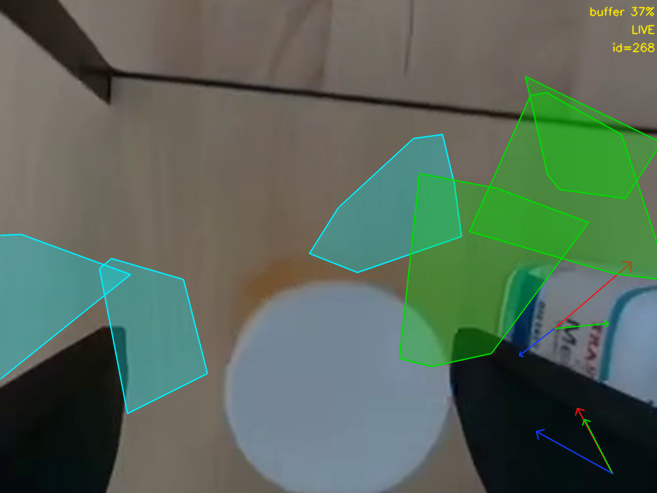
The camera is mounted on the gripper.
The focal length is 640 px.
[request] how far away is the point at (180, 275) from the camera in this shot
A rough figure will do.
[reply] The distance between the lens and the point at (180, 275) is 19 centimetres.
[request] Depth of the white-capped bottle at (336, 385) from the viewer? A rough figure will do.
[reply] The range from the camera to the white-capped bottle at (336, 385) is 13 centimetres.
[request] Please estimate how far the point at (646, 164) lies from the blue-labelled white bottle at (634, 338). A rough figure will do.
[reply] The point at (646, 164) and the blue-labelled white bottle at (634, 338) are 8 centimetres apart.
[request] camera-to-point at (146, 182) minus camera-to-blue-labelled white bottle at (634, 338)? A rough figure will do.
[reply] Measured from the camera, the point at (146, 182) sits behind the blue-labelled white bottle at (634, 338) by 4 centimetres.
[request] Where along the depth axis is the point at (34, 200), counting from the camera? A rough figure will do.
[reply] Relative to the camera, the point at (34, 200) sits at a depth of 22 centimetres.
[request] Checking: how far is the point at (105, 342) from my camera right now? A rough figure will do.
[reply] In this image, the depth of the point at (105, 342) is roughly 9 centimetres.
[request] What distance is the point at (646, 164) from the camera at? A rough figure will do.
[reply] The range from the camera to the point at (646, 164) is 21 centimetres.
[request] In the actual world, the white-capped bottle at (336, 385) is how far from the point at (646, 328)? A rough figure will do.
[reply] distance from the white-capped bottle at (336, 385) to the point at (646, 328) is roughly 7 centimetres
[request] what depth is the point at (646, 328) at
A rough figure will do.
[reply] Relative to the camera, the point at (646, 328) sits at a depth of 14 centimetres.
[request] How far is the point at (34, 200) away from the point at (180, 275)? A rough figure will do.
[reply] The real-world distance between the point at (34, 200) and the point at (180, 275) is approximately 7 centimetres.
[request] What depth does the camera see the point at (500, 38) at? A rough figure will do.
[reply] From the lens, the point at (500, 38) is about 24 centimetres away.
